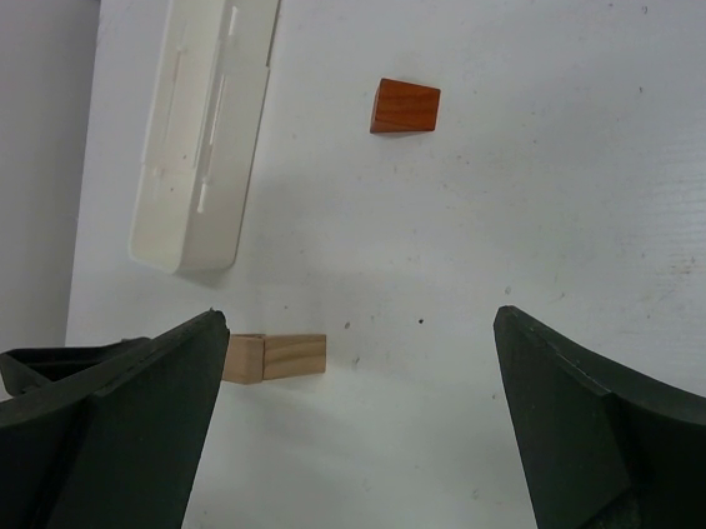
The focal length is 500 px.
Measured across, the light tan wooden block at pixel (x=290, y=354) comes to 2.9cm.
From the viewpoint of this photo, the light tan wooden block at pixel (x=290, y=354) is 35.3cm away.
